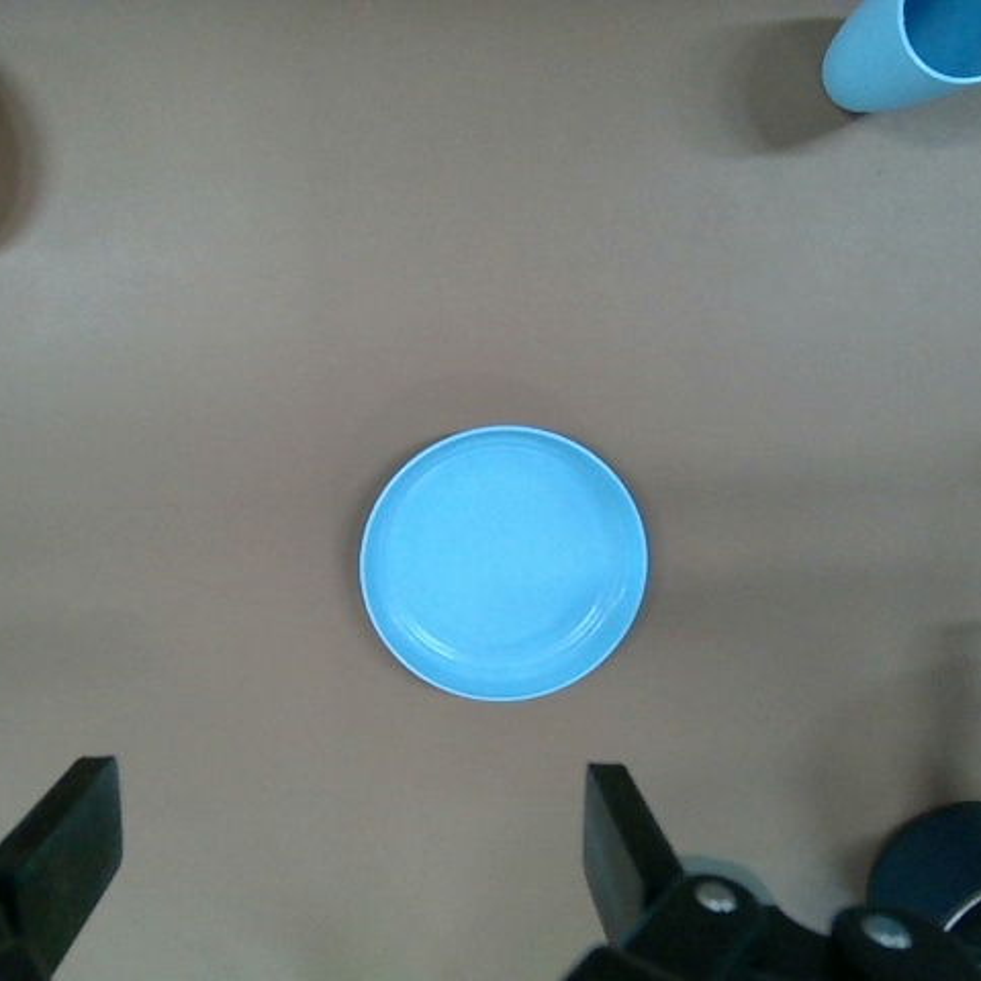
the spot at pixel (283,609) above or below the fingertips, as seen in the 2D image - Above.
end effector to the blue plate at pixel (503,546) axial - 397 mm.
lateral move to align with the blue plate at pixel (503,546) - 80 mm to the right.
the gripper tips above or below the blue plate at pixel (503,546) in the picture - Below.
